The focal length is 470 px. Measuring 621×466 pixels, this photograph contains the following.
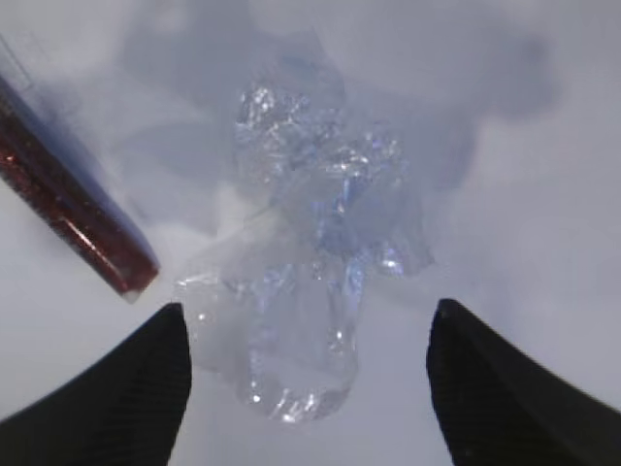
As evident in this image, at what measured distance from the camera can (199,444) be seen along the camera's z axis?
0.649ft

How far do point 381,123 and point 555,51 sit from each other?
0.063m

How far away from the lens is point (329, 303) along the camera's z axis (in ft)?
0.590

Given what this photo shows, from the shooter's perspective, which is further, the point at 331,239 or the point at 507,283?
the point at 507,283

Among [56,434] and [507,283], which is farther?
[507,283]

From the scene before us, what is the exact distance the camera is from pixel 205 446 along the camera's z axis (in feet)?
0.652

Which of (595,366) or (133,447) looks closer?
(133,447)

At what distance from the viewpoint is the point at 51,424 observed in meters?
0.069

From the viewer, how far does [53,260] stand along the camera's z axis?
15.9cm

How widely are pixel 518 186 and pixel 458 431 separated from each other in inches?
4.14

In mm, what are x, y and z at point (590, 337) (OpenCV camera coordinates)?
(123, 55, 213)

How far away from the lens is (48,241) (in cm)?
15.6

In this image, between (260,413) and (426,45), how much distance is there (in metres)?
0.154

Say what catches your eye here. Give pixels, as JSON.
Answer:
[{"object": "crumpled clear plastic sheet", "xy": [310, 244]}]

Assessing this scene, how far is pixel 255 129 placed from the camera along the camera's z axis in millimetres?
154

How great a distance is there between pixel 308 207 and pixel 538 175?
0.087m

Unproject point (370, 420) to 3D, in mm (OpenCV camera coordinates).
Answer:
(25, 90, 209)

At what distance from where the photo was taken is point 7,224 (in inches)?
5.98
